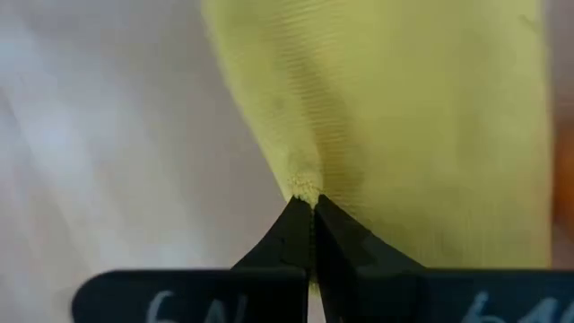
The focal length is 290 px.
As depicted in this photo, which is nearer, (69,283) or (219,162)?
(219,162)

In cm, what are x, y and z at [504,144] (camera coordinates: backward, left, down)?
(-10.1, -7.5, -0.6)

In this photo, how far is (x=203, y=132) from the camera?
0.489ft

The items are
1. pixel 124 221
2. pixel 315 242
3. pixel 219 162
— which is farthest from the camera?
pixel 124 221

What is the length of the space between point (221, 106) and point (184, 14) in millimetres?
48

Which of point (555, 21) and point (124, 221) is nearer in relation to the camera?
point (555, 21)

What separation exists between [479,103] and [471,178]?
2.7 centimetres

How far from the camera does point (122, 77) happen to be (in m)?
0.161

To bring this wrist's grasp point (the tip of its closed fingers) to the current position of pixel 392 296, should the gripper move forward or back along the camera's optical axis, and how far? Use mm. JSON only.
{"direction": "back", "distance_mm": 66}

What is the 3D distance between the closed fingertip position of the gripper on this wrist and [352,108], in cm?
4.1

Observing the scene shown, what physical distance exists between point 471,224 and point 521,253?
2.0cm

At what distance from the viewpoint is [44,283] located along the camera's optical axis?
215 millimetres

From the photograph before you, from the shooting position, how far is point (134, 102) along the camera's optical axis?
0.161m

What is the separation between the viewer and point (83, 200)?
7.37 inches

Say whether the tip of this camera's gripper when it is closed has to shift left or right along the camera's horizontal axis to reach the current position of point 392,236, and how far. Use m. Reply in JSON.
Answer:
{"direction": "right", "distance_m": 0.030}

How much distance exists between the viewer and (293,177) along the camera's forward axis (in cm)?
10.4

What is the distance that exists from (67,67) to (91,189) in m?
0.075

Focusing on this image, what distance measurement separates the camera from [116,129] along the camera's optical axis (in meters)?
0.169

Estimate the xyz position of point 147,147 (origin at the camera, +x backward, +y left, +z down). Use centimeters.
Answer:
(-16.3, 7.8, -0.8)

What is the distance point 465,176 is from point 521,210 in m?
0.022

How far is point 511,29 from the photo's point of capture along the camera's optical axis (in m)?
0.097

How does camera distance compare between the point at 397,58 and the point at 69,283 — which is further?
the point at 69,283

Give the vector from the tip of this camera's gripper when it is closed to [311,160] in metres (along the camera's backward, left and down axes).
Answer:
(-0.001, 0.002, -0.019)

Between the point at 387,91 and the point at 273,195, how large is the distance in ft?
0.226

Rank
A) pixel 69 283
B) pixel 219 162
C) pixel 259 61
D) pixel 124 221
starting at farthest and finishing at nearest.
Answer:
pixel 69 283
pixel 124 221
pixel 219 162
pixel 259 61

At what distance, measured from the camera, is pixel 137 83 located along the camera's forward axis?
0.519 feet

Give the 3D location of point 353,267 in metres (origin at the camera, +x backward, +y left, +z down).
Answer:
(-0.060, -0.013, 0.022)
